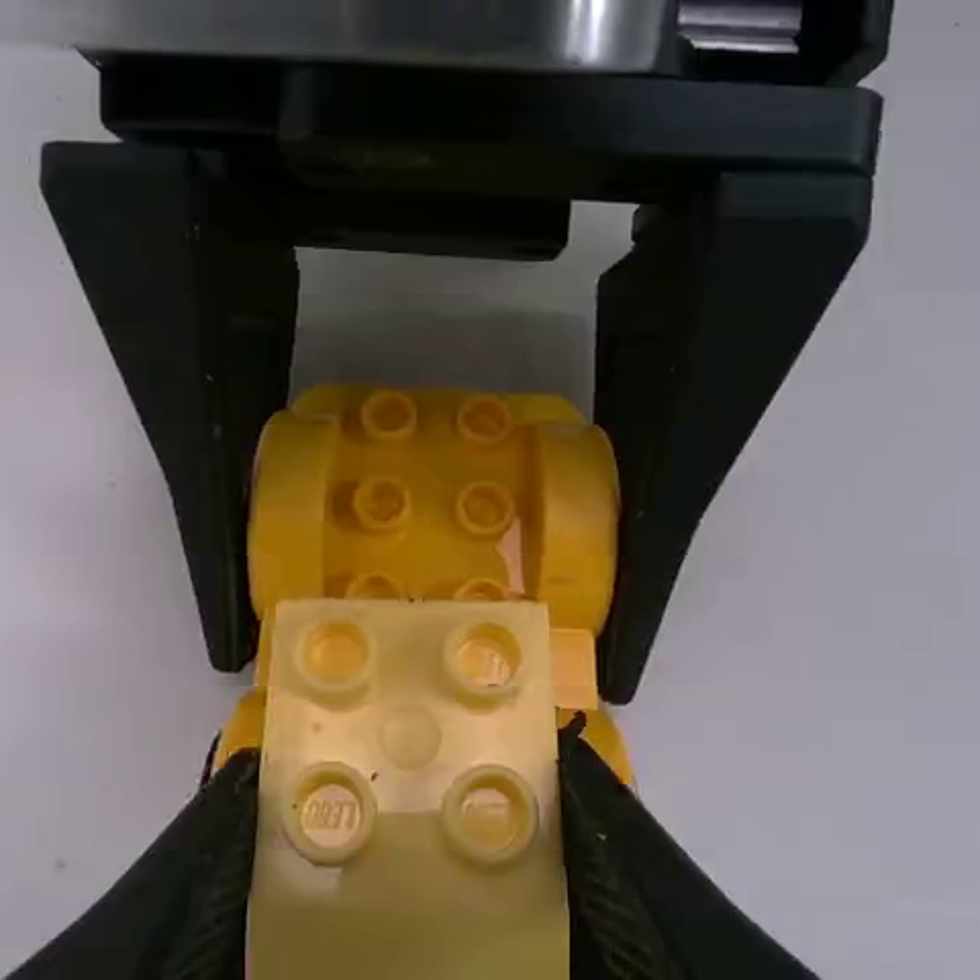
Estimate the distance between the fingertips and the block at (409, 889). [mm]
16 mm
